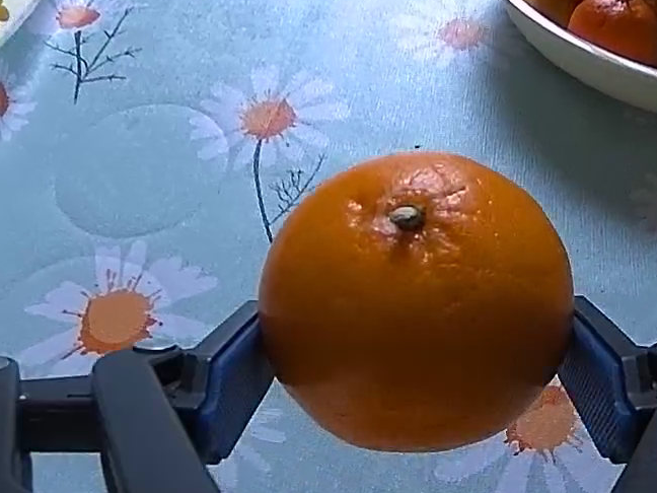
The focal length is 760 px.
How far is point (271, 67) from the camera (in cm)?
31.3
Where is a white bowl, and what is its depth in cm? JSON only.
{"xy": [651, 88], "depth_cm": 26.2}
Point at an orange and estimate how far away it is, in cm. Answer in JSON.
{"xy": [415, 285], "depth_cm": 11.3}
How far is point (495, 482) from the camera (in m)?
0.186
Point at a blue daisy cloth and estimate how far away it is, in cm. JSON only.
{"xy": [99, 194], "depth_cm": 26.0}
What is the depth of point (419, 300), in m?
0.112
